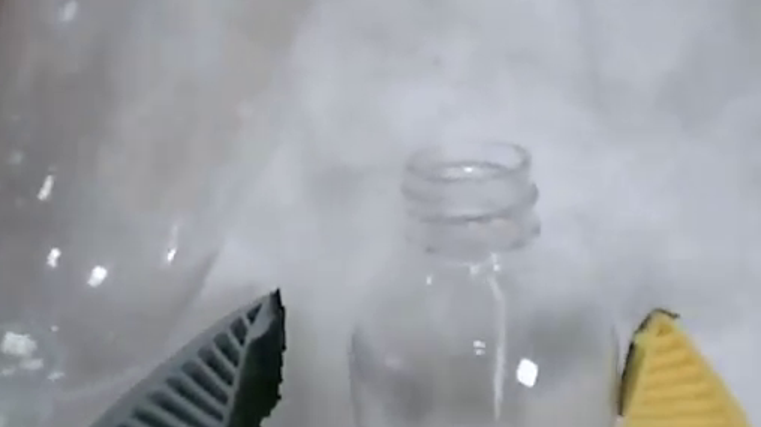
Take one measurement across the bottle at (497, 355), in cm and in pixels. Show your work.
True span ≈ 4.9 cm
Endpoints: (351, 355), (616, 355)
Span in the image = 616 − 351 = 265 px
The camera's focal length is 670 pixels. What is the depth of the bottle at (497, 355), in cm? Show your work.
Depth = focal length × true span ÷ span in the image = 670 × 4.9 ÷ 265 = 12.4 cm
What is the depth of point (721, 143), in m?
0.116
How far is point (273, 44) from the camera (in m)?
0.115
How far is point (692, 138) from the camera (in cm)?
11.7
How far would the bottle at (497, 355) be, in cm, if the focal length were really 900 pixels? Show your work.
Depth = focal length × true span ÷ span in the image = 900 × 4.9 ÷ 265 = 16.6 cm
